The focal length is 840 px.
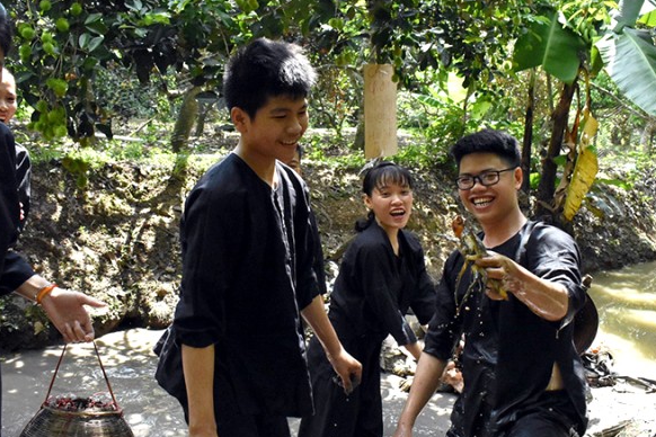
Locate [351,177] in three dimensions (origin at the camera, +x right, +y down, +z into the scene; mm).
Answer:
(250, -445, 9063)

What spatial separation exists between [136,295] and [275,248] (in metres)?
4.90

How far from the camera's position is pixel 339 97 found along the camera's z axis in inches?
447

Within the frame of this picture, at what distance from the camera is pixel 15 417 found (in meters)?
5.16

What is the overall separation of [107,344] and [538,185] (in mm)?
5288

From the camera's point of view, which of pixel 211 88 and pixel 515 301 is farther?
pixel 211 88

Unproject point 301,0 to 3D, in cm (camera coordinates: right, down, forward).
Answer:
(-16, -130, 496)

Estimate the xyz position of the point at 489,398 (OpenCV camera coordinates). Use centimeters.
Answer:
(58, 65, 304)

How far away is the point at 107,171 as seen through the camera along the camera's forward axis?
7566mm

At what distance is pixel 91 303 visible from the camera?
2.58 metres

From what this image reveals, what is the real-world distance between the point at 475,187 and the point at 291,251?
0.75 m

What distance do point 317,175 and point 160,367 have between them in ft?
20.6

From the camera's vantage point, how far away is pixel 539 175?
10254mm

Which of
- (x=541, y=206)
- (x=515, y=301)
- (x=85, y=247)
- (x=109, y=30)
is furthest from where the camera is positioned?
(x=541, y=206)

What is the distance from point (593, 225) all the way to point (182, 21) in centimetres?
866

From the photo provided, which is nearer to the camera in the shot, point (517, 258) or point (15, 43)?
point (517, 258)

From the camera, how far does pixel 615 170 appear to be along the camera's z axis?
12.8 metres

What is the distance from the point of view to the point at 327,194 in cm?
883

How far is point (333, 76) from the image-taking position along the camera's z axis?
10599mm

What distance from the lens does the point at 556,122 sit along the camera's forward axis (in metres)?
8.42

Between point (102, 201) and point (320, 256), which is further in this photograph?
point (102, 201)

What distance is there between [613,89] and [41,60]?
550 inches

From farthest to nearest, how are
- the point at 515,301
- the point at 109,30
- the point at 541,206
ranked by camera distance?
1. the point at 541,206
2. the point at 109,30
3. the point at 515,301
